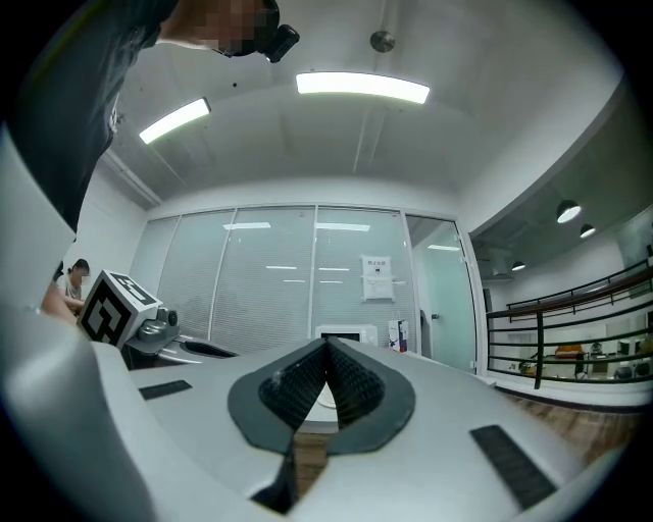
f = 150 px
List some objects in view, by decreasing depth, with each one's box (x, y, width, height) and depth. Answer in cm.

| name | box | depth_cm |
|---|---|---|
| glass door | [407, 215, 69, 158] | 189.6 |
| white paper notice | [361, 256, 31, 21] | 159.4 |
| white paper notice | [363, 276, 31, 24] | 151.6 |
| white microwave | [315, 324, 63, 22] | 96.7 |

